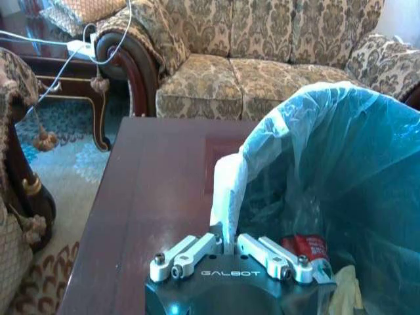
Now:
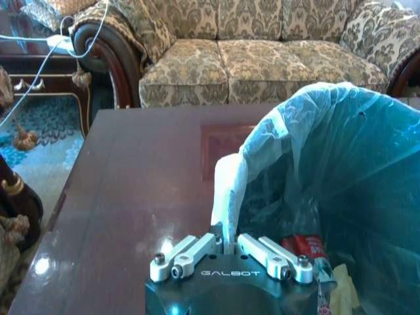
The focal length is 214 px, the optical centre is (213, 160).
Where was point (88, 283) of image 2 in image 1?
[134, 286]
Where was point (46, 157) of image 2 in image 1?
[56, 159]
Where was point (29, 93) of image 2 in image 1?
[47, 95]
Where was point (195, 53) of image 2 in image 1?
[210, 68]
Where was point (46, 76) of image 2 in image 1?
[64, 79]
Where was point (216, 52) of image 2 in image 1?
[229, 69]
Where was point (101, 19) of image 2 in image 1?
[125, 29]
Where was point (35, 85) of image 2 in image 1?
[53, 87]
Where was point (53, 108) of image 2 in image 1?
[62, 111]
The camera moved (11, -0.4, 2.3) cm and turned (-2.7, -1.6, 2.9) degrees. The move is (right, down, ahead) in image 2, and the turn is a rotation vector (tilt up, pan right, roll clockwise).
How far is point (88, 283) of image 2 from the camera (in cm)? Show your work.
Same point in image 1: (134, 286)
Lens distortion: small, but non-square pixels can throw off triangulation
Estimated depth ≈ 42.2 cm
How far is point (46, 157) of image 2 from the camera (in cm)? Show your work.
Same point in image 1: (56, 159)
Lens distortion: small
Without the rotation = (56, 159) rotated by (2.7, 1.6, -2.9) degrees = (65, 157)
Disparity in x = 65 - 46 = 19 px
Pixels from centre = 65 - 213 = -148 px
Depth = (focal length · move right - pixels from centre · move ahead) / disparity = (214 · 11 - (-148) · 2.3) / 19 = (2354 - (-340.4)) / 19 = 2694.4 / 19 = 141.8 cm
